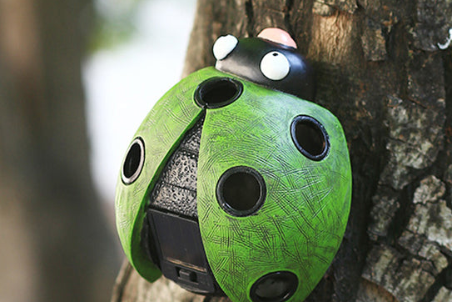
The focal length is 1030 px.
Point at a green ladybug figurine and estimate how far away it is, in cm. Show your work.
Pixel: (237, 181)
Edges: (220, 294), (262, 31)
Apparent size = sqrt((262 - 220)^2 + (294 - 31)^2) = 266 px
Actual size ≈ 13.9 cm
Distance from the camera = focal length * actual size / apparent size = 1030 * 13.9 / 266 = 53.8 cm
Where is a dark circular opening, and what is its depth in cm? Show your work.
Pixel: (217, 92)
Edges: (194, 98), (241, 87)
Apparent size = sqrt((241 - 194)^2 + (98 - 87)^2) = 48 px
Actual size ≈ 2.7 cm
Distance from the camera = focal length * actual size / apparent size = 1030 * 2.7 / 48 = 57.9 cm
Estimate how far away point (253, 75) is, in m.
0.551
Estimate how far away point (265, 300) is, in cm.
54.4
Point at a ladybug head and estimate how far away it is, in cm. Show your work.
Pixel: (266, 62)
Edges: (215, 43), (313, 78)
Apparent size = sqrt((313 - 215)^2 + (78 - 43)^2) = 104 px
Actual size ≈ 5.6 cm
Distance from the camera = focal length * actual size / apparent size = 1030 * 5.6 / 104 = 55.5 cm
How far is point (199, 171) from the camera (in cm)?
52.7
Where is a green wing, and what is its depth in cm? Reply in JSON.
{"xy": [287, 202], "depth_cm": 52.0}
